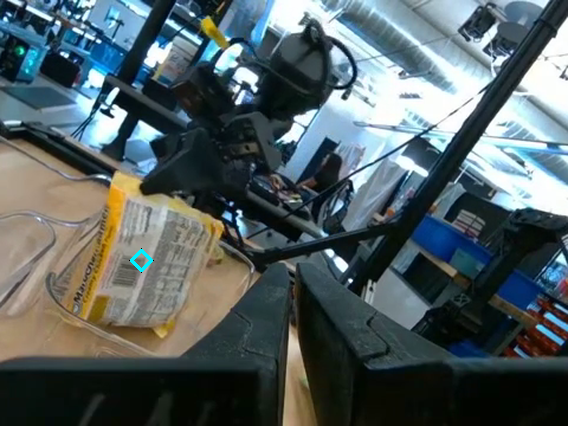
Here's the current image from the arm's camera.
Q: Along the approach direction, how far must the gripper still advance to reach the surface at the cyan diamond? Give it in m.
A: 0.232
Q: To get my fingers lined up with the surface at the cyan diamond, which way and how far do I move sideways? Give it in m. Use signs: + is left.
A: 0.121
